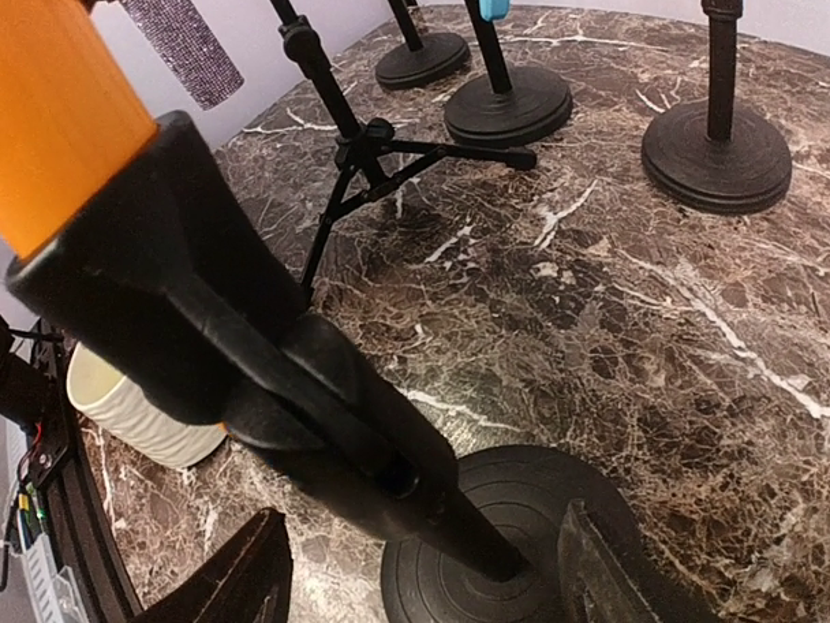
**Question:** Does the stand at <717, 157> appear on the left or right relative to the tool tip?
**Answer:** right

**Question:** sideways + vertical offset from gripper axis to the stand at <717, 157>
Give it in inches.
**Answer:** right 7.2 in and up 2.3 in

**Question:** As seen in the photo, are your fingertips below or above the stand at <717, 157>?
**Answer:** below

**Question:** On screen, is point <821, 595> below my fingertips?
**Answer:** yes

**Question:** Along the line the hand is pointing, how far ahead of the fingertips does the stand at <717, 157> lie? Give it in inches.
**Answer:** ~7.9 in

